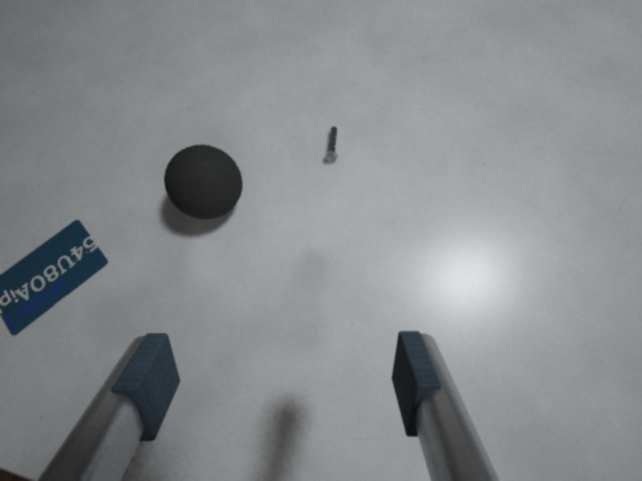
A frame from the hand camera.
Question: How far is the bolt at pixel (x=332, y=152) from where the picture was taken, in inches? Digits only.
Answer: 10.9

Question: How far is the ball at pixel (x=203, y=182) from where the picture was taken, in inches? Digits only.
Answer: 8.9

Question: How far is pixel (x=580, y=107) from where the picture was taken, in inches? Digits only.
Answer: 11.4

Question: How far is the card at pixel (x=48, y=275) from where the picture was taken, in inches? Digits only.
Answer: 10.3

